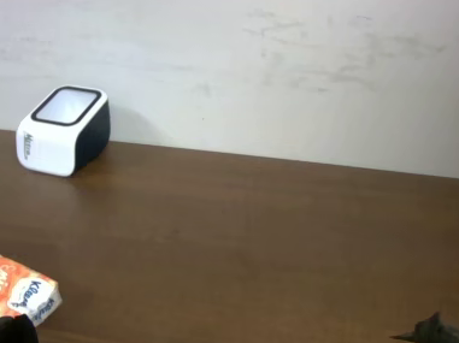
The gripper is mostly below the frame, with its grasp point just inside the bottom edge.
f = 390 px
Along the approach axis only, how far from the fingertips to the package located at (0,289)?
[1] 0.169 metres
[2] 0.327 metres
1
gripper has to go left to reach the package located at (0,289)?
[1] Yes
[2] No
1
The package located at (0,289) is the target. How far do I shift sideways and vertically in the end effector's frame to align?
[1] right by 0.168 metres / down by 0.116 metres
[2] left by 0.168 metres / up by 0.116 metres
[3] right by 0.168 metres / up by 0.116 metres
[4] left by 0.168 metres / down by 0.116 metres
4
